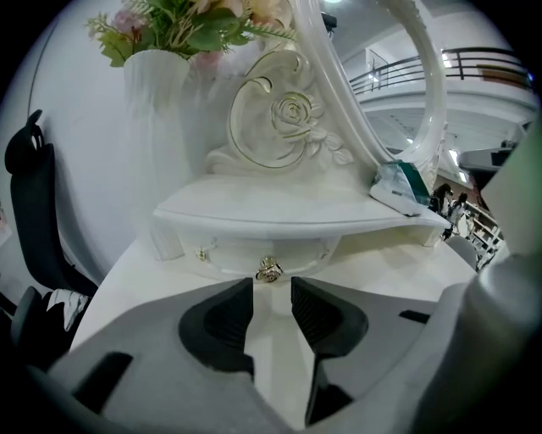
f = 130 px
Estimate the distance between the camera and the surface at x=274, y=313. approx. 11.2cm
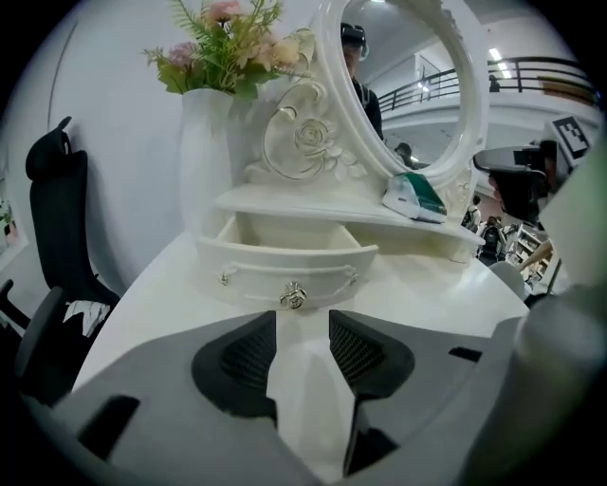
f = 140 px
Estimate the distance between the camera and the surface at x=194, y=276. approx. 17.1cm
